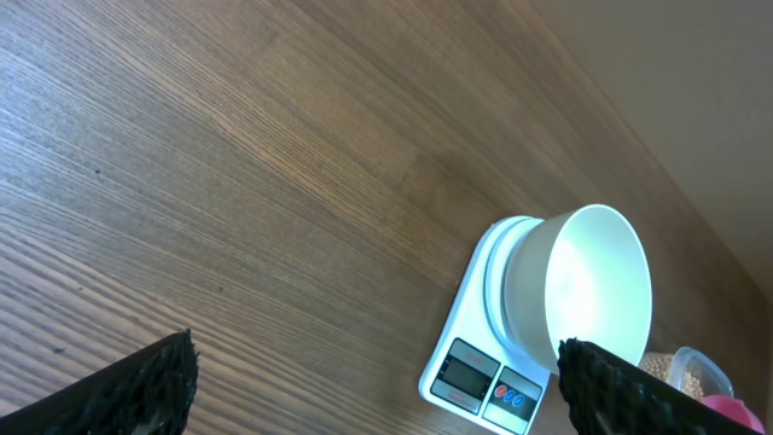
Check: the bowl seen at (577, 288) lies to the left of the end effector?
nope

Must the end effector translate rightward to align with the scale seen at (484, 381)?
yep

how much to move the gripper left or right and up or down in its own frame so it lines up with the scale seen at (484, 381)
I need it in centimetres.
right by 9.5 centimetres, down by 23.6 centimetres

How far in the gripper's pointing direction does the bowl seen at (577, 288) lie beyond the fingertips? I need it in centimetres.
28.0 centimetres

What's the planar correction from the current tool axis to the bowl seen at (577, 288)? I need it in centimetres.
right by 20.9 centimetres, down by 18.4 centimetres

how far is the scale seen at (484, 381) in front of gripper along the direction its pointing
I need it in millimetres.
201 millimetres

